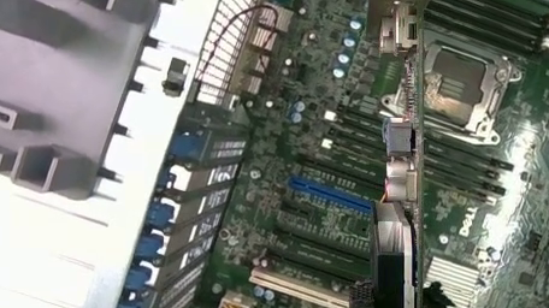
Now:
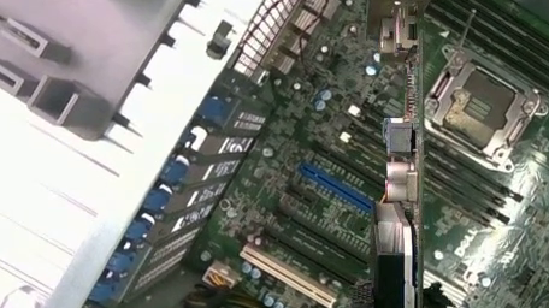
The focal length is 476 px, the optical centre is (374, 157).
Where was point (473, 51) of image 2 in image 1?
[435, 31]
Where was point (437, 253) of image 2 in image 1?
[442, 237]
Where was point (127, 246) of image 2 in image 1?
[131, 296]
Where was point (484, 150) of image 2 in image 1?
[467, 127]
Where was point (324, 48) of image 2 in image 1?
[288, 61]
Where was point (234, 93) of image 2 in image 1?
[205, 125]
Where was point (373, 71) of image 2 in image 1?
[341, 73]
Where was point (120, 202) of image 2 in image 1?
[114, 255]
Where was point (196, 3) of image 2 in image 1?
[155, 43]
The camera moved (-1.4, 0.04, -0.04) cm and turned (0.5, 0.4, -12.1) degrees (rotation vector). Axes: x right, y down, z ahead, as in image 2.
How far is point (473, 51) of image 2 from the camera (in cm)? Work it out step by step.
In image 1: (435, 31)
Lens distortion: small
With the camera's turn undone = (435, 31) rotated by (-0.5, -0.4, 12.1) degrees = (456, 51)
Parallax in x = 456 - 473 = -17 px
Pixels from centre = 456 - 374 = 82 px
Depth = (focal length * move right - pixels from centre * move ahead) / parallax = (476 * (-1.4) - 82 * (-0.04)) / (-17) = (-666.4 - (-3.28)) / (-17) = -663.12 / (-17) = 39.0 cm
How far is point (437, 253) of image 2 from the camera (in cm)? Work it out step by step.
In image 1: (442, 237)
Lens distortion: small
With the camera's turn undone = (442, 237) rotated by (-0.5, -0.4, 12.1) degrees = (420, 253)
Parallax in x = 420 - 437 = -17 px
Pixels from centre = 420 - 374 = 46 px
Depth = (focal length * move right - pixels from centre * move ahead) / parallax = (476 * (-1.4) - 46 * (-0.04)) / (-17) = (-666.4 - (-1.84)) / (-17) = -664.56 / (-17) = 39.1 cm
